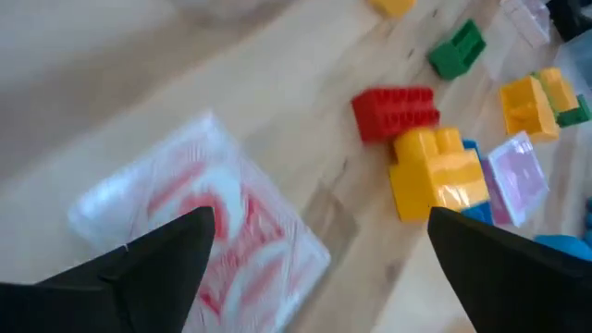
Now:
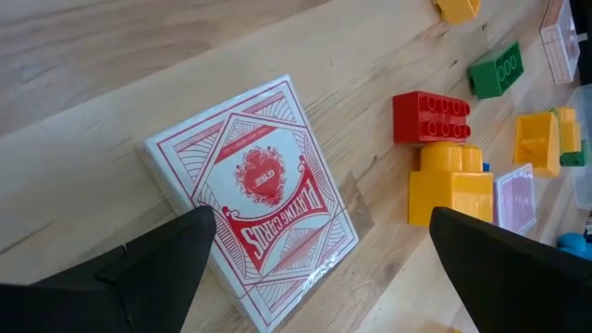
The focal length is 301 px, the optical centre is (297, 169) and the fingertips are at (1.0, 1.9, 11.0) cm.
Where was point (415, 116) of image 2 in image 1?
[375, 112]
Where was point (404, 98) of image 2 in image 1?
[361, 98]
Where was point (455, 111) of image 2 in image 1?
[416, 98]
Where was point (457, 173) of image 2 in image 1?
[434, 158]
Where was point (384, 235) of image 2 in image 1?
[376, 238]
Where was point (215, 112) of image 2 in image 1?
[139, 166]
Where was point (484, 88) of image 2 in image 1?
[448, 69]
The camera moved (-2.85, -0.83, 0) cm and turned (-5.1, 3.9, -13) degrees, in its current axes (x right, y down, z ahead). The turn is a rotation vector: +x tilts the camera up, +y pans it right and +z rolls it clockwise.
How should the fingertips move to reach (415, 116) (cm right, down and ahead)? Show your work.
Same point in image 1: (375, 112)
Lens distortion: small
With the camera's turn undone = (375, 112) rotated by (5.1, -3.9, 13) degrees = (369, 102)
Parallax in x = 369 - 415 = -46 px
Pixels from centre = 369 - 297 = 72 px
Depth = (focal length * move right - pixels from centre * move ahead) / parallax = (301 * (-2.85) - 72 * 0) / (-46) = (-857.85 - 0) / (-46) = -857.85 / (-46) = 18.6 cm
Right of the camera = (x - centre x) * depth / focal length = (415 - 297) * 18.6 / 301 = 7.3 cm
Down from the camera = (y - centre y) * depth / focal length = (116 - 169) * 18.6 / 301 = -3.3 cm
Offset = (right, down, depth) - fingertips = (7.3, -3.3, 18.6) - (1.0, 1.9, 11.0) = (6.3, -5.2, 7.6) cm
Between the fingers? no
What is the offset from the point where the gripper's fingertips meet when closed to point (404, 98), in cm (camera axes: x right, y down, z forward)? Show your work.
Same point in image 1: (361, 98)
Lens distortion: small
With the camera's turn undone = (361, 98) rotated by (5.1, -3.9, 13) degrees = (359, 85)
Parallax in x = 359 - 404 = -45 px
Pixels from centre = 359 - 297 = 62 px
Depth = (focal length * move right - pixels from centre * move ahead) / parallax = (301 * (-2.85) - 62 * 0) / (-45) = (-857.85 - 0) / (-45) = -857.85 / (-45) = 19.1 cm
Right of the camera = (x - centre x) * depth / focal length = (404 - 297) * 19.1 / 301 = 6.8 cm
Down from the camera = (y - centre y) * depth / focal length = (98 - 169) * 19.1 / 301 = -4.5 cm
Offset = (right, down, depth) - fingertips = (6.8, -4.5, 19.1) - (1.0, 1.9, 11.0) = (5.8, -6.4, 8.1) cm
Between the fingers? no
